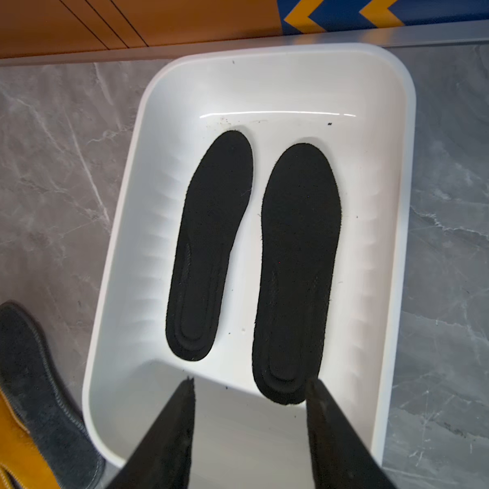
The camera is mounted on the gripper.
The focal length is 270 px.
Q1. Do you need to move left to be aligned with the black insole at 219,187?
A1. yep

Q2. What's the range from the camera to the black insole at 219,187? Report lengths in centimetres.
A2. I'd estimate 30.8cm.

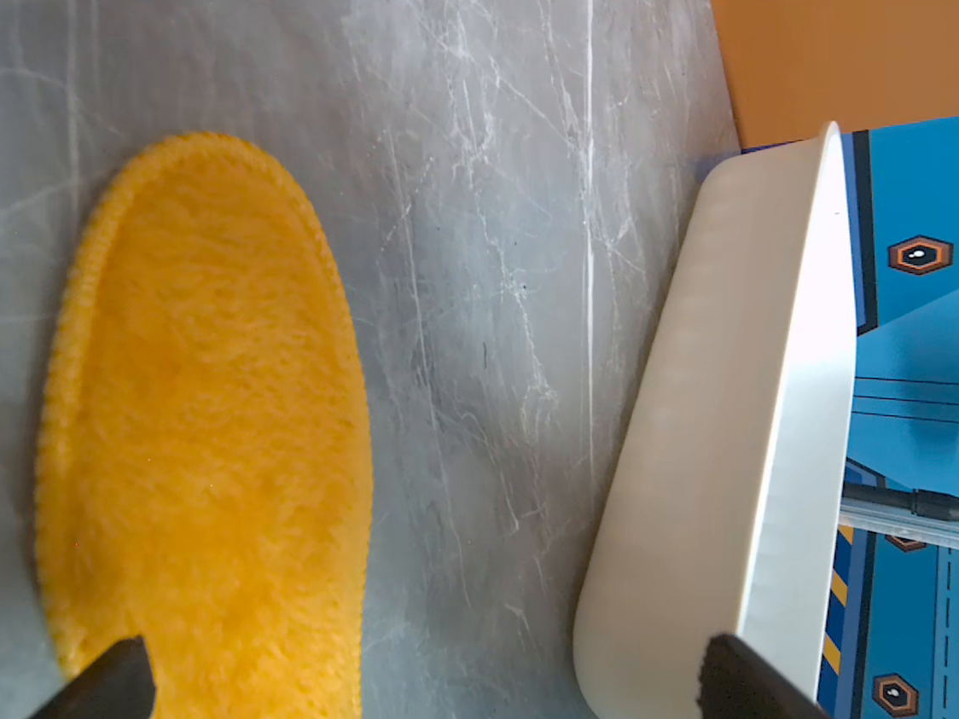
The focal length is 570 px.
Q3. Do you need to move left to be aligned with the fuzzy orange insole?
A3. yep

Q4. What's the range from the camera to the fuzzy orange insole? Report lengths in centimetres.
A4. I'd estimate 12.5cm.

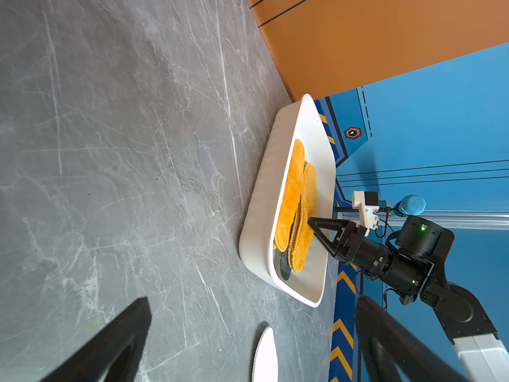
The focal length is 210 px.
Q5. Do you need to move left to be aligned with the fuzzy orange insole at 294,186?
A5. nope

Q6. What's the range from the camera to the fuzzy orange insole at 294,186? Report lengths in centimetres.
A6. I'd estimate 40.7cm.

